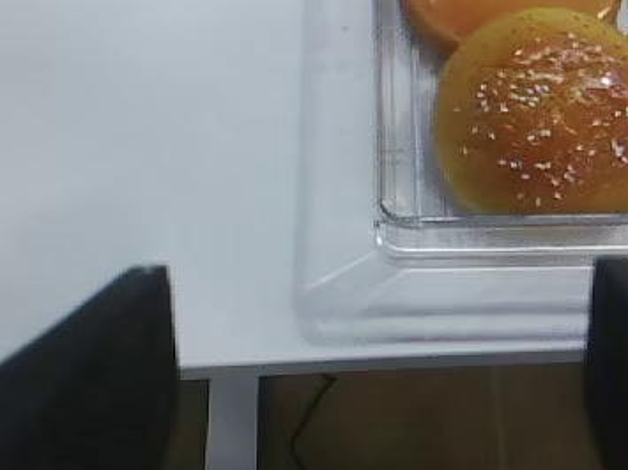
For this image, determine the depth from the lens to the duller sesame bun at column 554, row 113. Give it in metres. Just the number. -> 0.291
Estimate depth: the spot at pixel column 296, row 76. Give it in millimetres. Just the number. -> 378
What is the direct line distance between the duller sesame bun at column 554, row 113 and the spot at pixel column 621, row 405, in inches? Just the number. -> 7.8
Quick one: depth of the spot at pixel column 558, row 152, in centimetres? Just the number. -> 29.4
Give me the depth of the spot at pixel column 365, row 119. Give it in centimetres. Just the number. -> 36.6
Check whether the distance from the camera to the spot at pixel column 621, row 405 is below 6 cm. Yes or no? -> no
